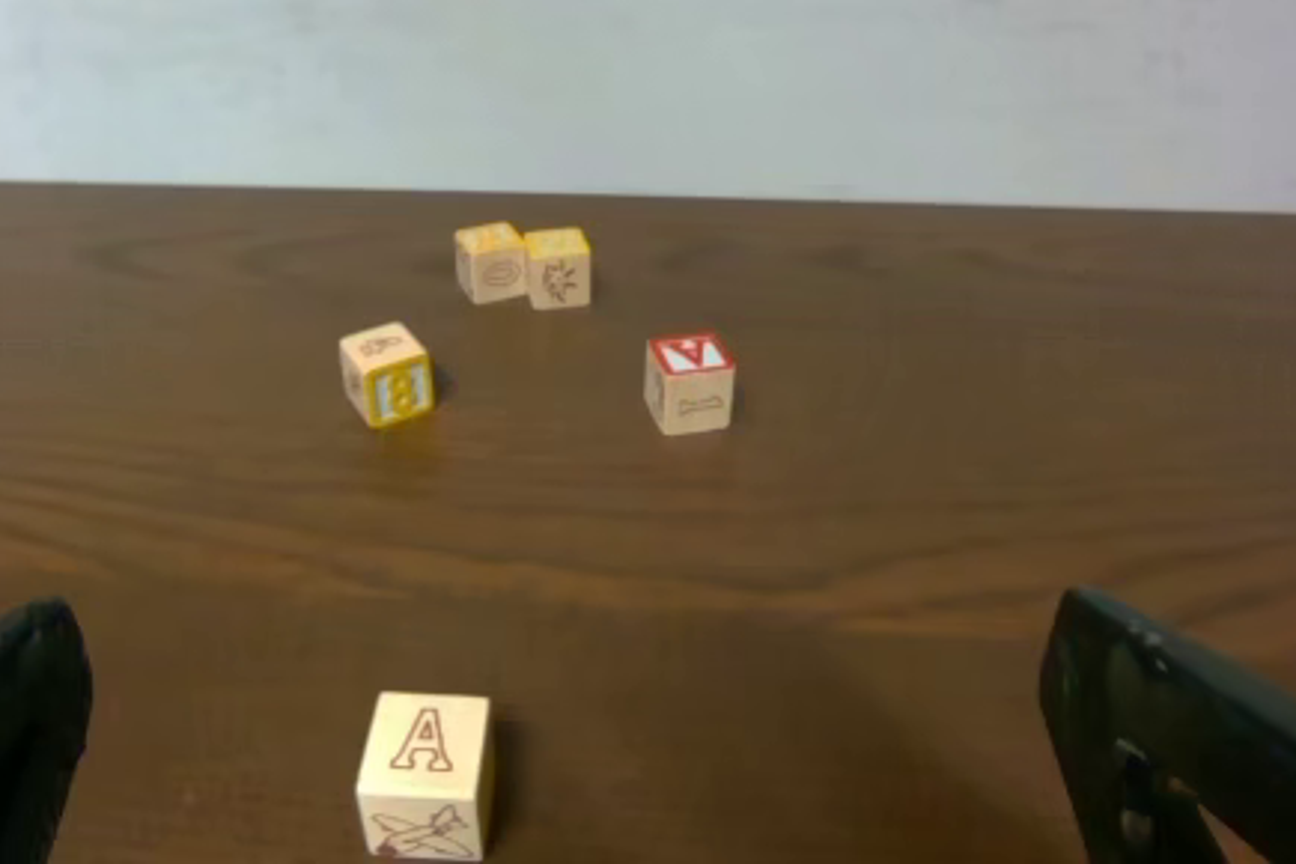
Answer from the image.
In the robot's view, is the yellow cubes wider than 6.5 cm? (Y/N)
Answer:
N
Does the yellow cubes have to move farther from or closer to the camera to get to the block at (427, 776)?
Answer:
closer
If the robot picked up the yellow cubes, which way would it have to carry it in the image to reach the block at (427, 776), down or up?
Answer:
down
